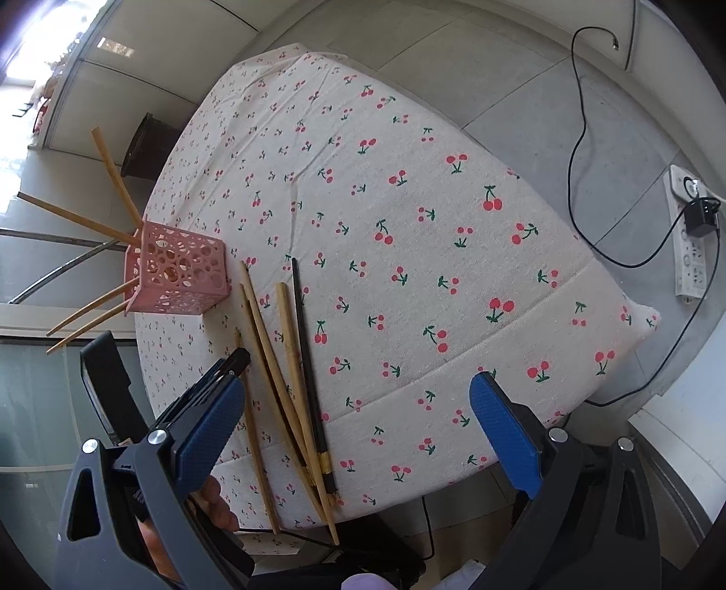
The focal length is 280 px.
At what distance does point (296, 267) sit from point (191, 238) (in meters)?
0.129

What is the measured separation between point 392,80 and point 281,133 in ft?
1.395

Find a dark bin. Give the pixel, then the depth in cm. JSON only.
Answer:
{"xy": [142, 147], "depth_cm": 63.3}

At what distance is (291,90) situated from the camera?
255 mm

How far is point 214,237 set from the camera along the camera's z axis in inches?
11.74

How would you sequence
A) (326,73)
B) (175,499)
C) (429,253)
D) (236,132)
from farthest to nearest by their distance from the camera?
(236,132)
(326,73)
(429,253)
(175,499)

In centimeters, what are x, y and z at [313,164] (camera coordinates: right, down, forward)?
(-4.0, -11.9, 22.5)

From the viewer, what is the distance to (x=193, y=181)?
13.14 inches

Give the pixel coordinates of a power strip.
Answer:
(692, 245)

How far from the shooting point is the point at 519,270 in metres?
0.143

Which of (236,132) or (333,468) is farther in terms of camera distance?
(236,132)

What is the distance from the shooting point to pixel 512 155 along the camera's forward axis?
1.207 feet

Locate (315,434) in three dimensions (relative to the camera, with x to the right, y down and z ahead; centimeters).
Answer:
(-3.4, 10.7, 20.3)

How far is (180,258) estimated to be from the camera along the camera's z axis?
23.1 centimetres

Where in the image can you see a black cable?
(577, 145)

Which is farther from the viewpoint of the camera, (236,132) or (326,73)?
(236,132)

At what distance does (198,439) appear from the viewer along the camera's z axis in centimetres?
7.0

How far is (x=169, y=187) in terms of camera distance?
0.393 m

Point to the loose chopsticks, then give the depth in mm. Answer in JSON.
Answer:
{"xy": [296, 368], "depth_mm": 214}

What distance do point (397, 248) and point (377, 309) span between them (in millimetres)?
43

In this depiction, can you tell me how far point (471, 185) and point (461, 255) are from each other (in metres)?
0.047
